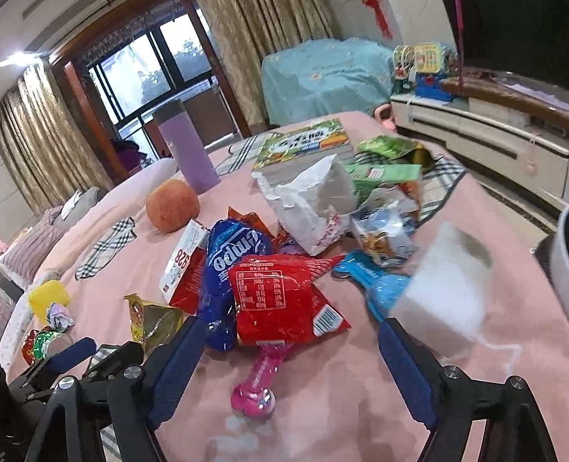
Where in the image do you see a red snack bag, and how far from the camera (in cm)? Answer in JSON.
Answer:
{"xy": [281, 298], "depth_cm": 13.6}

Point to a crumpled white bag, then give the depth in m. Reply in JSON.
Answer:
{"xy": [310, 204], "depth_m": 0.201}

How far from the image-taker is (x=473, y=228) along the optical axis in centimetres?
18.7

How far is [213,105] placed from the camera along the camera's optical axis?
3336 mm

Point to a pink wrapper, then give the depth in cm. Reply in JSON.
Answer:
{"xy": [262, 381], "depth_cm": 14.7}

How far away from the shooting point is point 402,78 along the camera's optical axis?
4.183 ft

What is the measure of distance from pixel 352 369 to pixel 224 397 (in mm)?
93

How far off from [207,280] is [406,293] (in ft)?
0.460

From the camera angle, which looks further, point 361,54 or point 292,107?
point 292,107

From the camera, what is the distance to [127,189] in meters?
1.577

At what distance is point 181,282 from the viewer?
22.5 centimetres

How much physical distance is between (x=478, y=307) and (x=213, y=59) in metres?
2.628

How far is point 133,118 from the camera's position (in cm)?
314.7

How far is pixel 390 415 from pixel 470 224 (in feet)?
0.584

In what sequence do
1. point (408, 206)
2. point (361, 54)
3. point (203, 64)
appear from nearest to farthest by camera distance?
point (408, 206) < point (361, 54) < point (203, 64)

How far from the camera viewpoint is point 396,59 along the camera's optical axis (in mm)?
1228

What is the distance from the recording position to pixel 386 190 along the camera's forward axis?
0.202m

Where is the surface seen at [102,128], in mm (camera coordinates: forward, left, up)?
(1959, 1817, 1061)

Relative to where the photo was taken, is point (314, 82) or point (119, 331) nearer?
point (119, 331)

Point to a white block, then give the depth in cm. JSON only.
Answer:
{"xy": [444, 293], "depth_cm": 11.4}

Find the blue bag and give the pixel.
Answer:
(224,268)

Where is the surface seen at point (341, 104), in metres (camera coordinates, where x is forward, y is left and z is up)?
(1.418, -0.339, 0.779)
